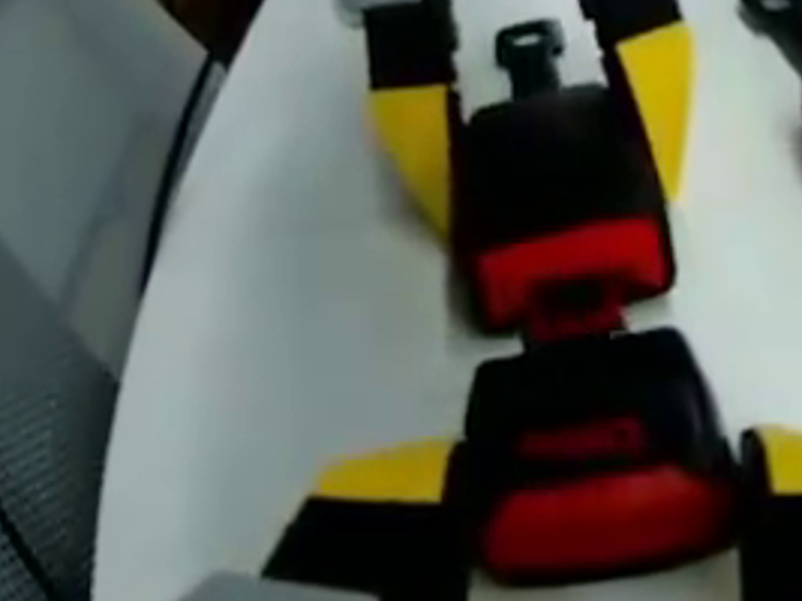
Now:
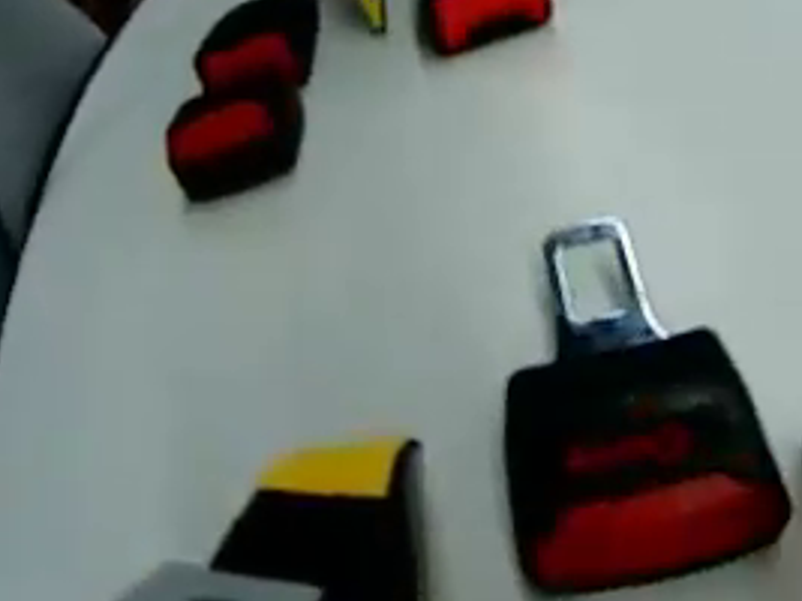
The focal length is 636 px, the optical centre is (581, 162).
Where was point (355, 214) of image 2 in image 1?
out of view
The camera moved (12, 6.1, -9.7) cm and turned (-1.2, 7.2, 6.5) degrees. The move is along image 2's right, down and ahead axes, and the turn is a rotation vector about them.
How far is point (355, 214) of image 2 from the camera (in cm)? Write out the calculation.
Same point in image 1: out of view, so can't triangulate
Depth ≈ 19.8 cm
